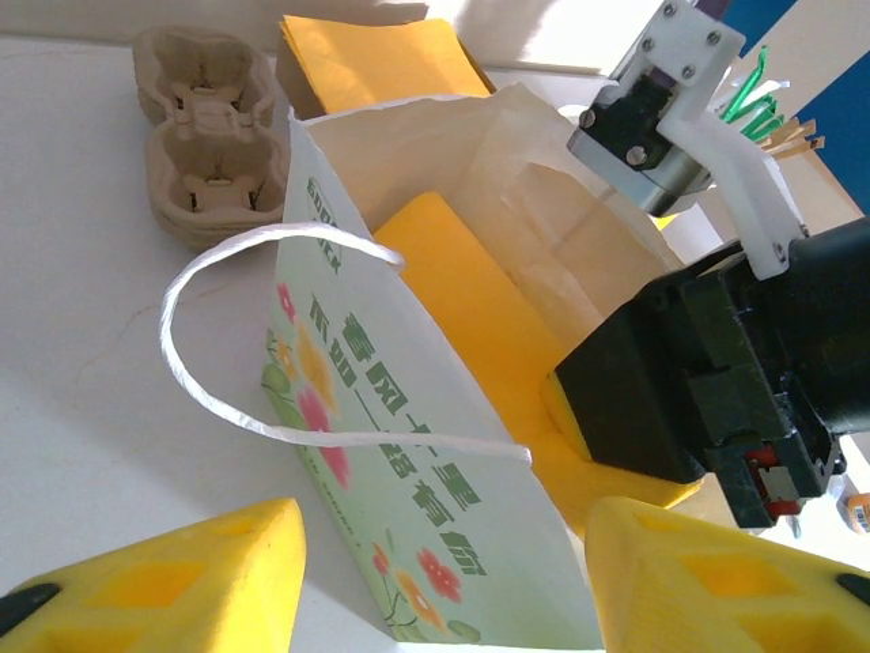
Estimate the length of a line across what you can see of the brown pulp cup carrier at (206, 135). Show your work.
Physical size ≈ 9.0 cm
Opposite edges: (147, 142), (267, 128)
Size in the image = √((267 − 147)² + (142 − 128)²) = 121 px
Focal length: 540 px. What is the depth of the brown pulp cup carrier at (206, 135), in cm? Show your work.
Depth = focal length × physical size ÷ size in the image = 540 × 9.0 ÷ 121 = 40.2 cm
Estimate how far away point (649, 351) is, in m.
0.162
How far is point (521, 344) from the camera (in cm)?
22.8
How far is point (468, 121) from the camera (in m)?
0.255
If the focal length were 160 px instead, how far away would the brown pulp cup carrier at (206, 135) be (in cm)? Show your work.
Depth = focal length × physical size ÷ size in the image = 160 × 9.0 ÷ 121 = 11.9 cm
